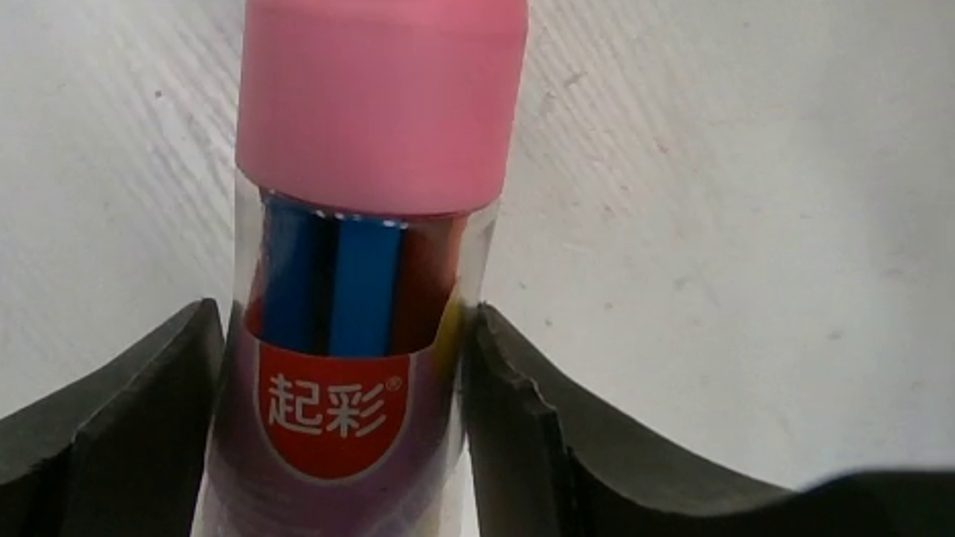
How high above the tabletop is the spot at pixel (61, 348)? Approx. 0.0 centimetres.
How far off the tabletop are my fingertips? Approx. 7.2 centimetres.
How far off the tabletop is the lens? Approx. 20.7 centimetres.
